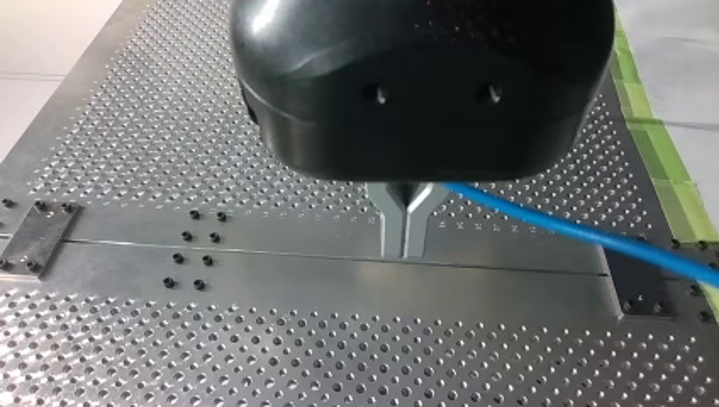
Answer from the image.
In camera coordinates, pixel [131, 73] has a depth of 0.748 m.
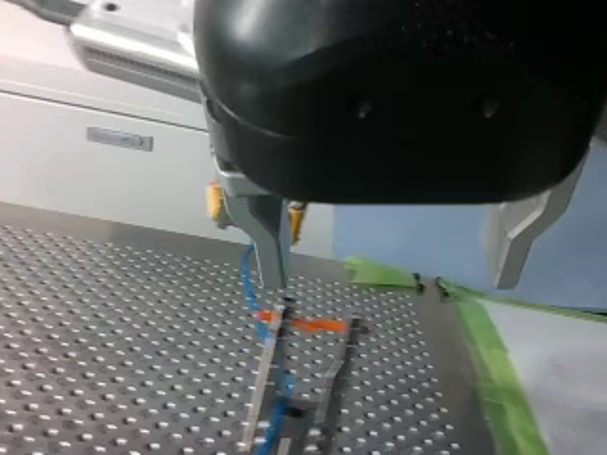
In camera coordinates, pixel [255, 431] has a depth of 0.207 m.
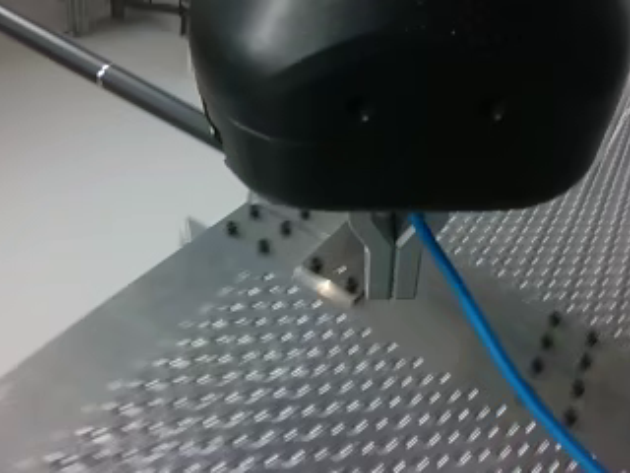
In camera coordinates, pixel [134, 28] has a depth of 2.247 m.
